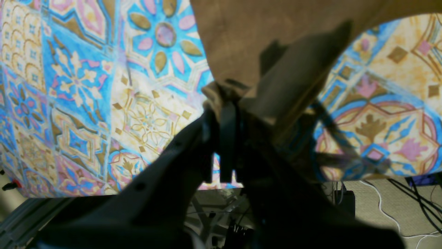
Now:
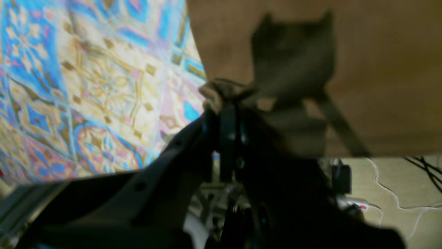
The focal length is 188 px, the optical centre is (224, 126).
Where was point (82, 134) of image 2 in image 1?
[116, 158]
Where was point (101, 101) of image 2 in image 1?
[139, 134]
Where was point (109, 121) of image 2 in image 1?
[143, 150]
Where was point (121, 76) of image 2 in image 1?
[161, 118]
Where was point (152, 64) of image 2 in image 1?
[188, 111]
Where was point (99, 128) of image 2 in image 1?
[133, 155]
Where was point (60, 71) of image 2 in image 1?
[110, 110]
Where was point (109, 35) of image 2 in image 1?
[157, 89]
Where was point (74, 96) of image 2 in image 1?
[116, 128]
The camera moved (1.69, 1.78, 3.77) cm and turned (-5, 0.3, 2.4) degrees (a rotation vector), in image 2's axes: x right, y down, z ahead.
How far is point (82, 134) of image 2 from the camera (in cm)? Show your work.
Same point in image 1: (116, 158)
Lens distortion: small
Without the rotation = (116, 158) rotated by (5, -0.3, -2.4) degrees = (117, 146)
Disparity in x = 117 - 82 = 35 px
Pixels from centre = 117 - 224 = -107 px
Depth = (focal length × move right - pixels from centre × move ahead) / disparity = (188 × 1.69 - (-107) × 3.77) / 35 = (317.72 - (-403.39)) / 35 = 721.11 / 35 = 20.6 cm
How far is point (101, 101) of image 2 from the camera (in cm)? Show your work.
Same point in image 1: (139, 134)
Lens distortion: small
Without the rotation = (139, 134) rotated by (5, -0.3, -2.4) degrees = (138, 121)
Disparity in x = 138 - 101 = 37 px
Pixels from centre = 138 - 224 = -86 px
Depth = (focal length × move right - pixels from centre × move ahead) / disparity = (188 × 1.69 - (-86) × 3.77) / 37 = (317.72 - (-324.22)) / 37 = 641.94 / 37 = 17.3 cm
